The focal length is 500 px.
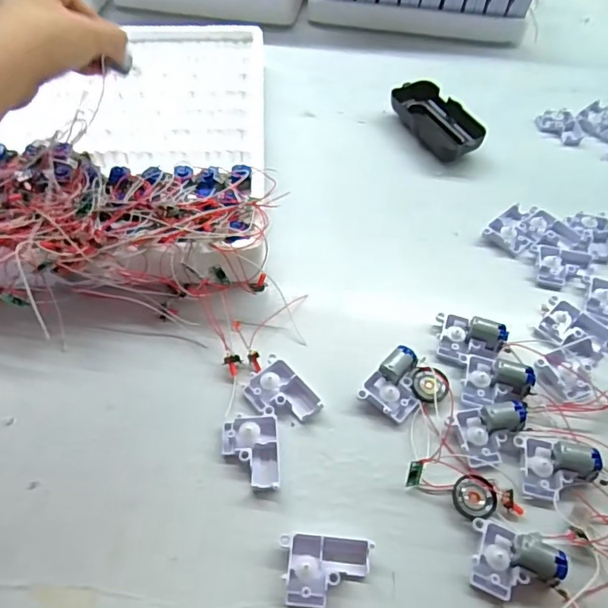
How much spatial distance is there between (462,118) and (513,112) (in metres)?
0.086

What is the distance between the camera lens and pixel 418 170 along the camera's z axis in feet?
1.638

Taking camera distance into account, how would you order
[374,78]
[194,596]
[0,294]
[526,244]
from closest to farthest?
1. [194,596]
2. [0,294]
3. [526,244]
4. [374,78]

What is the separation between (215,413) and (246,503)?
64 millimetres

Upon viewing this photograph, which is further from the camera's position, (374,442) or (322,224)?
(322,224)

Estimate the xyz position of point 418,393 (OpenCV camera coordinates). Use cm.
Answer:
(8.0, 6.2, 35.1)

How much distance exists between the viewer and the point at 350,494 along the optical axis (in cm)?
31.6

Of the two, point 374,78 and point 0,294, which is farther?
point 374,78

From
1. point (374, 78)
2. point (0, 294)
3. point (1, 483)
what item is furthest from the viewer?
point (374, 78)

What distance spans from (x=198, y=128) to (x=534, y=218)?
0.323m

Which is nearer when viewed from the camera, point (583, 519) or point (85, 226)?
point (583, 519)

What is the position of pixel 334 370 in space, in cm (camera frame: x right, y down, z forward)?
(2.2, 4.8, 36.5)

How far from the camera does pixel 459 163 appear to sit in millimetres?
514

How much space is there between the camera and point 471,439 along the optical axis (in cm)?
32.8

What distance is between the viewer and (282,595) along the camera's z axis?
280 mm

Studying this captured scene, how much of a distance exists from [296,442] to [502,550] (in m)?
0.136

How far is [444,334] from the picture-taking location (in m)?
0.377

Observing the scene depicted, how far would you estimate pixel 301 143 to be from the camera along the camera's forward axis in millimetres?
518

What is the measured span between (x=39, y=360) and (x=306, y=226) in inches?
9.39

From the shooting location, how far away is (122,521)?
0.301 meters

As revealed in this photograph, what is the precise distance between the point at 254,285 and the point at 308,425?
0.366 ft

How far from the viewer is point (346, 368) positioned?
0.366 meters

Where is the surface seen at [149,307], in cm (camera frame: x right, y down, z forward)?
(-11.6, 0.3, 37.9)
